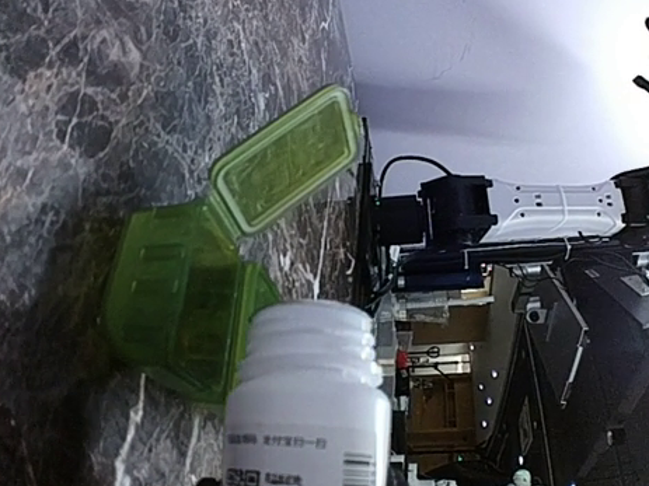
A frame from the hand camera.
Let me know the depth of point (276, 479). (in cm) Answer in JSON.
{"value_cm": 7.0}
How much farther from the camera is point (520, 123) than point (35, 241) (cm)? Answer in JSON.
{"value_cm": 64.4}
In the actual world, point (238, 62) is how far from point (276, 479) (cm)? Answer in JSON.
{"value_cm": 16.8}
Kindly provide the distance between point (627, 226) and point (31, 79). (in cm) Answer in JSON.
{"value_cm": 63.9}
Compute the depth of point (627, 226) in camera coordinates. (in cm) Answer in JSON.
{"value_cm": 53.5}
